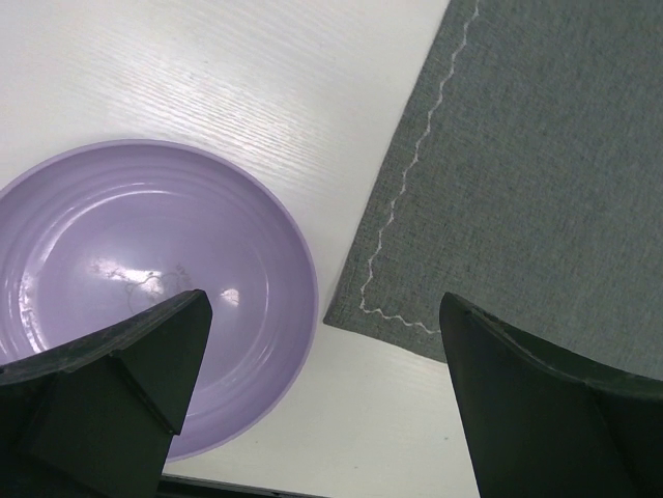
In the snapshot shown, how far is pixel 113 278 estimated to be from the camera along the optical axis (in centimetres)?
25.1

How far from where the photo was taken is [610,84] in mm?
333

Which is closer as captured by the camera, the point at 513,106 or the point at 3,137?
the point at 3,137

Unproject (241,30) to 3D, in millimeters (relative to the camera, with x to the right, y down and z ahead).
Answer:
(-58, -137, 248)

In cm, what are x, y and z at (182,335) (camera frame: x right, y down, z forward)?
(-4.7, 2.5, 12.4)

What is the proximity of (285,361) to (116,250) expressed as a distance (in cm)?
13.0

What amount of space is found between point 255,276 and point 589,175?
0.957 ft

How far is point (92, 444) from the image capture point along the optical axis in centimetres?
7.9

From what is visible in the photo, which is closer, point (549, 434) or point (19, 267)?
point (549, 434)

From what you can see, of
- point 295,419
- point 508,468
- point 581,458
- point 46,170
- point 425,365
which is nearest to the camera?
point 581,458

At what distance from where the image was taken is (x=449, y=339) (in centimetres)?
13.6

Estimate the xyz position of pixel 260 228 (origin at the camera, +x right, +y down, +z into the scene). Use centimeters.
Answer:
(-5.0, -1.6, 26.7)

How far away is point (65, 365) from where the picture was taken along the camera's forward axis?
0.08 metres

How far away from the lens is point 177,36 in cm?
23.9

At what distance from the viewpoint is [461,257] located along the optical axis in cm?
32.1

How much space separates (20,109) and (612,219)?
44.7cm

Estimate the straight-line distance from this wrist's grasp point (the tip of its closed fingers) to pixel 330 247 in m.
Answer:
0.14

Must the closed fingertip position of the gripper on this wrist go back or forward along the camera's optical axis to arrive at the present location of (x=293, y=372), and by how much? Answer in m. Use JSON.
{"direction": "forward", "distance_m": 0.124}

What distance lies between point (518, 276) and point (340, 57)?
0.736 feet

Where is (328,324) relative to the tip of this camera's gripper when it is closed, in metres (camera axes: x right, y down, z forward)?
(-0.001, 0.036, 0.148)

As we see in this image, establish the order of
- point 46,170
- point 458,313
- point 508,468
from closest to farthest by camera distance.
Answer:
point 508,468
point 458,313
point 46,170

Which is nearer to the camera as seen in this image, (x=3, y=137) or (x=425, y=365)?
(x=3, y=137)

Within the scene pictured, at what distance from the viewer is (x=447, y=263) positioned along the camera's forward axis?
12.52 inches

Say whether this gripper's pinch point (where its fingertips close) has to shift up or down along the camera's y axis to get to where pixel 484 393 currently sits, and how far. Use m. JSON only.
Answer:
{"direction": "down", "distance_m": 0.020}

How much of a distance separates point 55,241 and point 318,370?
192mm

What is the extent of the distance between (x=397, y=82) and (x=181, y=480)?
0.32m

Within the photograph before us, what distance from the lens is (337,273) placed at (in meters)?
0.29
